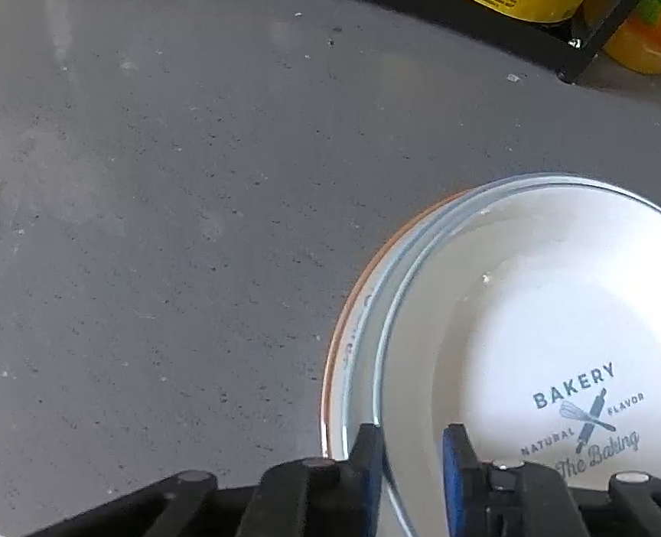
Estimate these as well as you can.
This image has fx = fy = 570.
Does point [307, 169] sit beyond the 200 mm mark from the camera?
yep

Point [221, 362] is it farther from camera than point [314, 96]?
nope

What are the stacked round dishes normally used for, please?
Serving or holding food.

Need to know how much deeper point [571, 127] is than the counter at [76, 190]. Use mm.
about 60 mm

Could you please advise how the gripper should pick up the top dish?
Grip it gently by the rim and lift it slowly, keeping it level so it doesn't knock against the dishes beneath.

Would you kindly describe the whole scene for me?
A stack of round, pale dishes with coloured rims sits on a grey speckled surface, and the top one has bakery-themed lettering and crossed utensils printed inside. Black gripper fingers reach in from the bottom edge. Part of a black frame with yellow and orange items can be seen in the top right corner.

